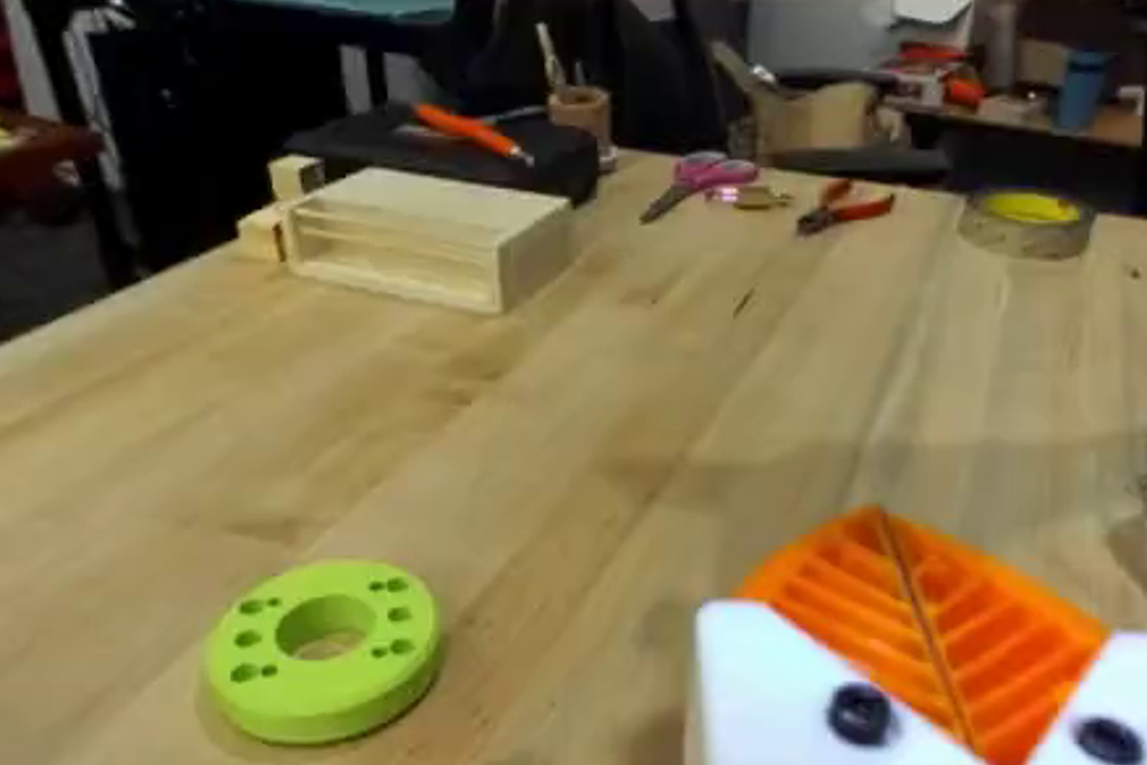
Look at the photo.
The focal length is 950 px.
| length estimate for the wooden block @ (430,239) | 21.0 centimetres |
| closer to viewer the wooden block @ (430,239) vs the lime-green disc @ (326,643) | the lime-green disc |
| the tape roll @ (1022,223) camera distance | 77.7 centimetres |
